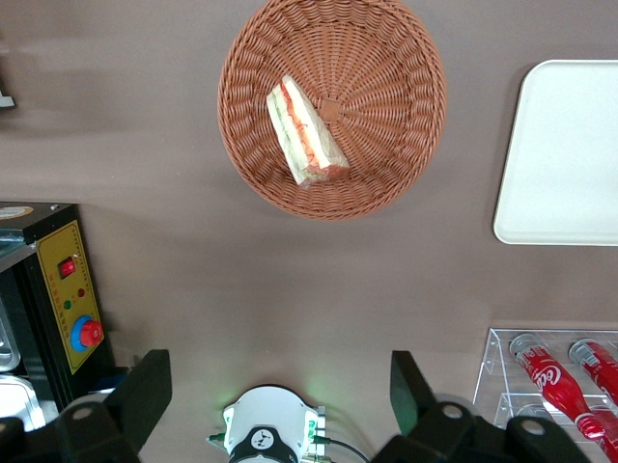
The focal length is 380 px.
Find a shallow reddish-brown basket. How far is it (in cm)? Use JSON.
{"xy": [363, 58], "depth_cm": 48.9}
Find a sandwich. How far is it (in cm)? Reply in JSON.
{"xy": [314, 156], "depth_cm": 44.0}
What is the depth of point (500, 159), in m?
0.55
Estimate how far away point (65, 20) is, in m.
0.50
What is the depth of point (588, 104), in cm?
51.8
